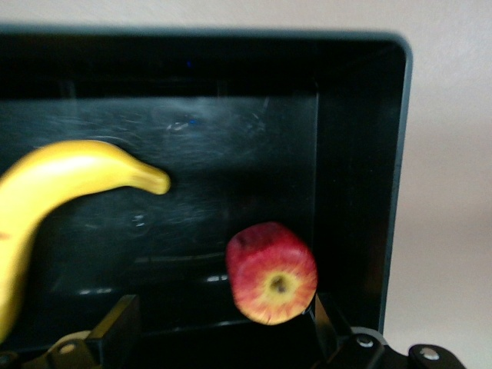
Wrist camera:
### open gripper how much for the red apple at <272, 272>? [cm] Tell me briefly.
The red apple at <272, 272>: about 6.2 cm.

